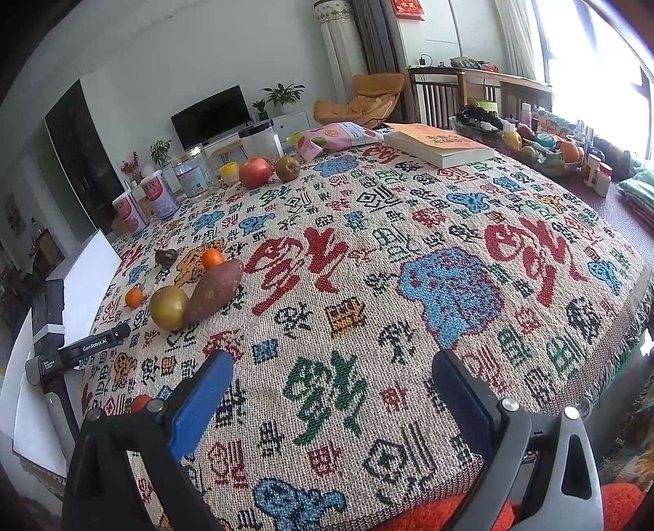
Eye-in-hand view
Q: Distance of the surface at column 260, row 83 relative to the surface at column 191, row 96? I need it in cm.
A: 82.1
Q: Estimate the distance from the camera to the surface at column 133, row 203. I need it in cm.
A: 49.3
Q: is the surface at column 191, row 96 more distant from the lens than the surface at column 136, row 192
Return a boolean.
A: false
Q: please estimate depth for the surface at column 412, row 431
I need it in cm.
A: 13.5
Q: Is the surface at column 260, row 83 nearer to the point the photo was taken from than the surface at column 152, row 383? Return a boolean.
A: false
